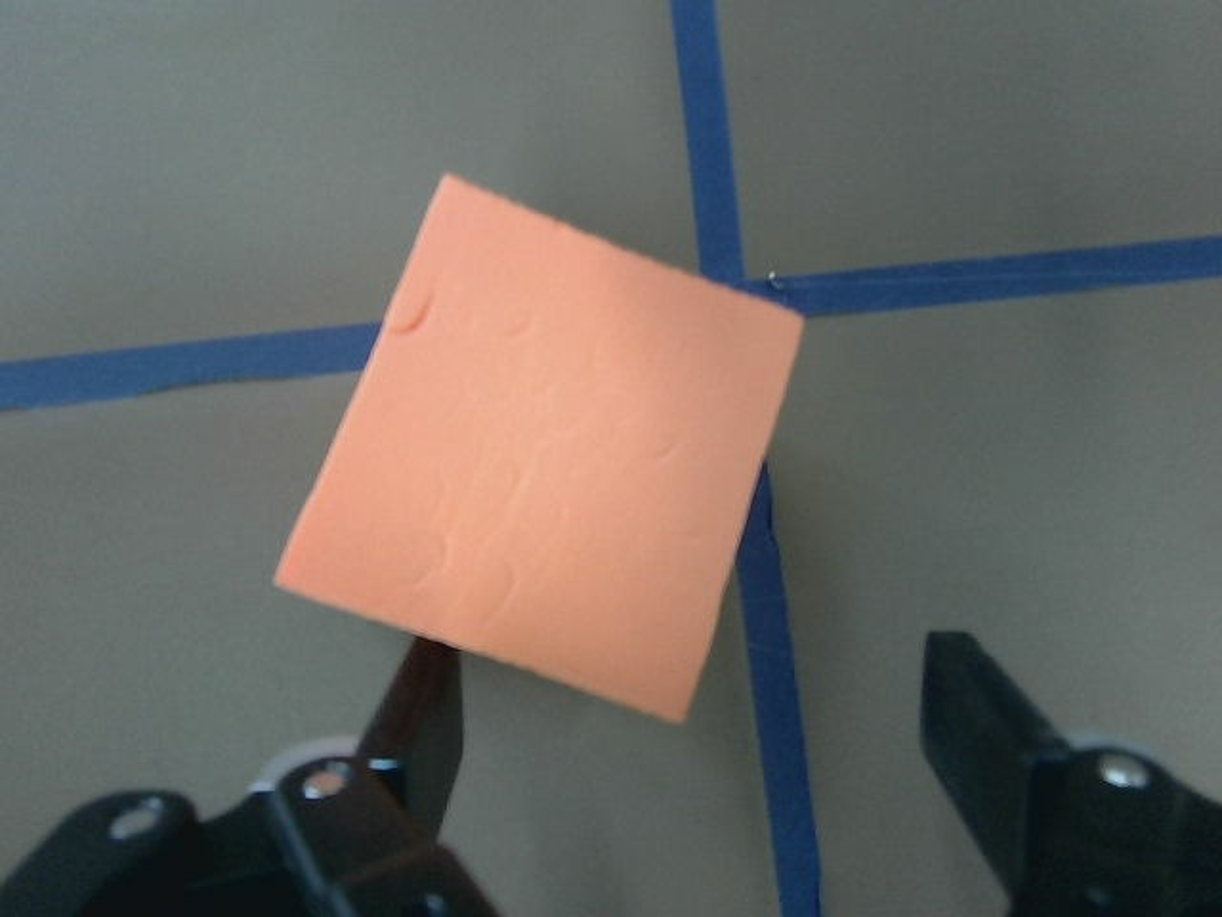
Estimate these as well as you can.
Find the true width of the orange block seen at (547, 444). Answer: Just about 6.2 centimeters.
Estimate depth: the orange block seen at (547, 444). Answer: Maybe 13.4 centimeters.
